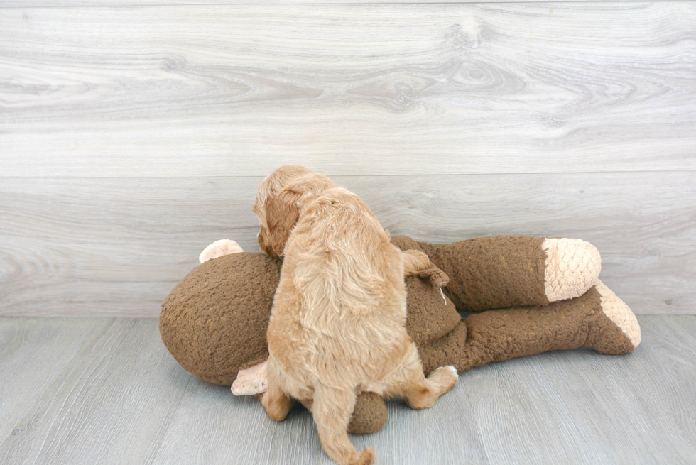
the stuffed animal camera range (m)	0.88
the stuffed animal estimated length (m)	0.64
